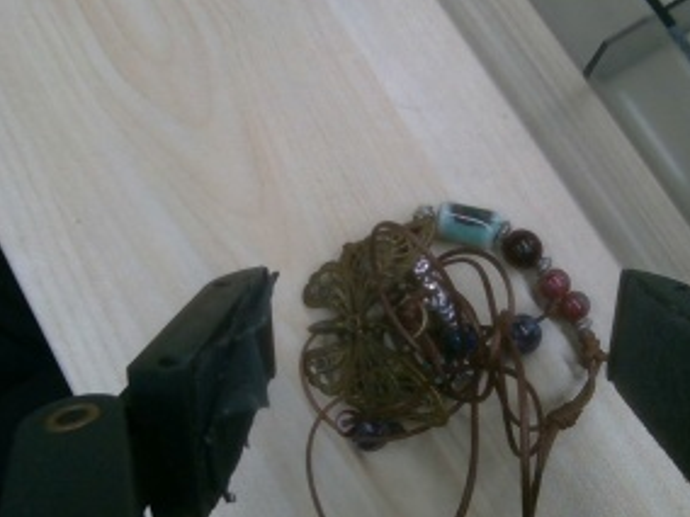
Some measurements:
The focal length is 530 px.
**Camera-to-pixel [368, 71] range?
A) 30.1 cm B) 14.6 cm**
B) 14.6 cm

**How far is pixel [428, 416] to pixel [487, 132]?
A) 4.5 cm B) 7.6 cm**
B) 7.6 cm

**Please report the distance between the lens and pixel [494, 513].
A) 7.6 cm B) 12.4 cm**
B) 12.4 cm

**quick q: pixel [428, 416] farther from cam than pixel [487, 132]?
A) Yes B) No**
B) No

**How much is the distance from pixel [372, 239] to pixel [467, 76]?
A) 5.5 cm B) 2.5 cm**
A) 5.5 cm

**Report the depth value at pixel [467, 76].
A) 24.9 cm B) 14.3 cm**
B) 14.3 cm

